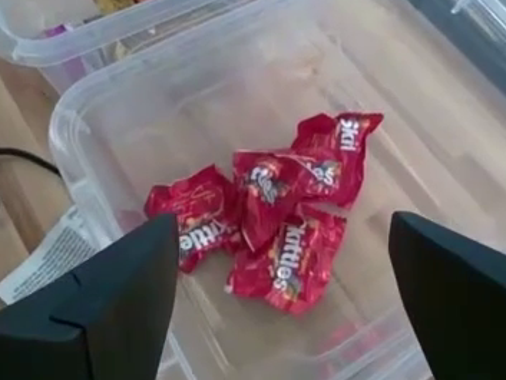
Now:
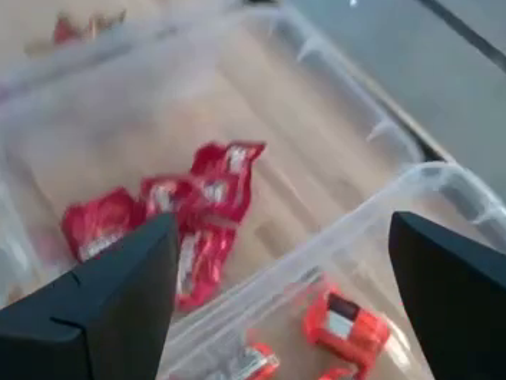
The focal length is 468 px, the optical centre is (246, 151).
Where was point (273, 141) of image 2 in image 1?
[384, 110]
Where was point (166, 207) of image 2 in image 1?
[270, 191]
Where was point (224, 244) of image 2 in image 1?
[333, 235]
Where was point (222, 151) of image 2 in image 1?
[332, 124]
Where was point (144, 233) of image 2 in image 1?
on the gripper
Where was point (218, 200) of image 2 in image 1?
[329, 183]
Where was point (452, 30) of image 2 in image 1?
out of view
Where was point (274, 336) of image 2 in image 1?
hidden
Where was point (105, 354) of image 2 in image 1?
on the gripper
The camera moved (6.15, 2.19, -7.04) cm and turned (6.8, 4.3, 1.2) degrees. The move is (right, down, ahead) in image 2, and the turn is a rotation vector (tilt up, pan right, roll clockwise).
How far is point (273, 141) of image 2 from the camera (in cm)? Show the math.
Same point in image 1: (384, 110)
Lens distortion: small
Corrected for the turn = (384, 110) rotated by (-6.8, -4.3, -1.2) degrees = (346, 163)
Shift in x = 346 − 273 = 73 px
Pixels from centre = 346 − 246 = 100 px
Depth = (focal length × move right − pixels from centre × move ahead) / shift = (468 × 6.15 − 100 × (-7.04)) / 73 = (2878.2 − (-704)) / 73 = 3582.2 / 73 = 49.1 cm
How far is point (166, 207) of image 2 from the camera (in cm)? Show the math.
Same point in image 1: (270, 191)
Lens distortion: small
Corrected for the turn = (270, 191) rotated by (-6.8, -4.3, -1.2) degrees = (236, 248)
Shift in x = 236 − 166 = 70 px
Pixels from centre = 236 − 246 = -10 px
Depth = (focal length × move right − pixels from centre × move ahead) / shift = (468 × 6.15 − (-10) × (-7.04)) / 70 = (2878.2 − 70.4) / 70 = 2807.8 / 70 = 40.1 cm
